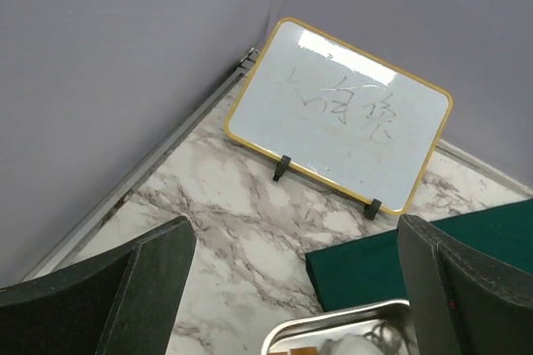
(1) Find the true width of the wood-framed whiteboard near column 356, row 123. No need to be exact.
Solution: 21 centimetres.
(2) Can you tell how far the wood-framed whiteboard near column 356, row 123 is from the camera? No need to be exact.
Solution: 57 centimetres.
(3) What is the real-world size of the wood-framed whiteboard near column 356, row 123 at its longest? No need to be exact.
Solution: 30 centimetres.
